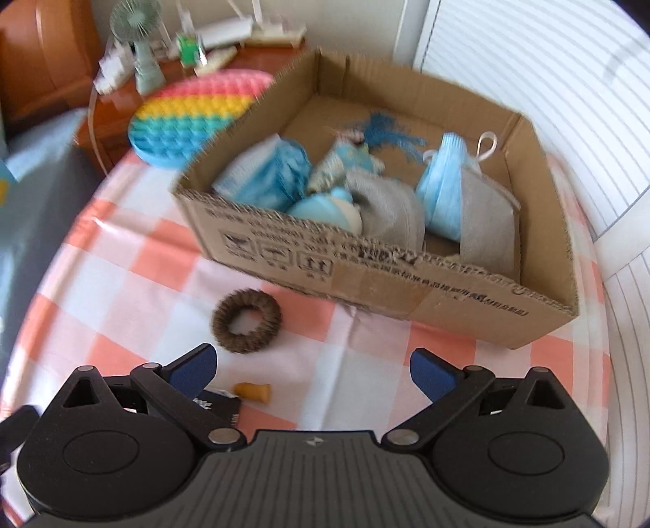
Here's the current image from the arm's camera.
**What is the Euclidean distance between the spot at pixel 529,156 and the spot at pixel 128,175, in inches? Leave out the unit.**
16.4

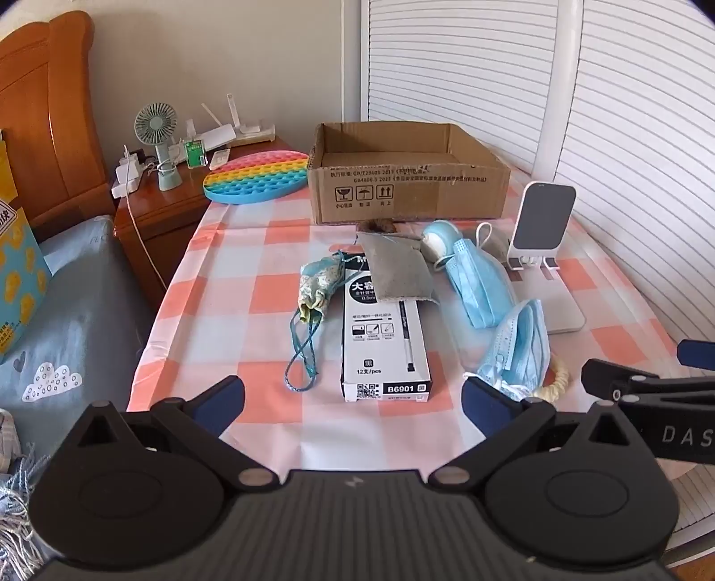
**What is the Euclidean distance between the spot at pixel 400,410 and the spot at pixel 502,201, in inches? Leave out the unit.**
12.4

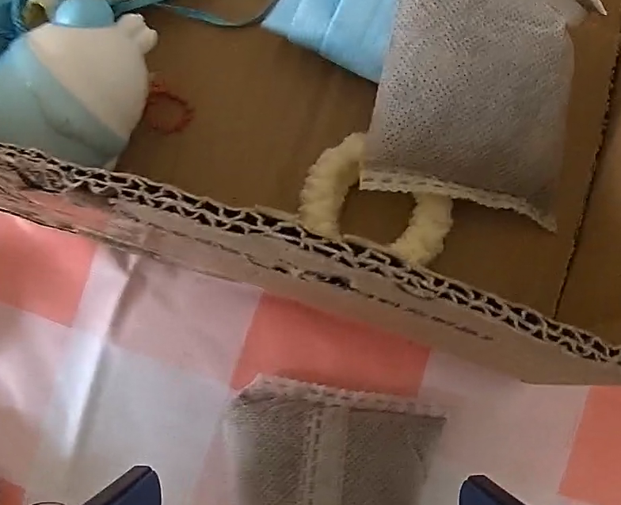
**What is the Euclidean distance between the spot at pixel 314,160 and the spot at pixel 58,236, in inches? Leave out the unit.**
3.5

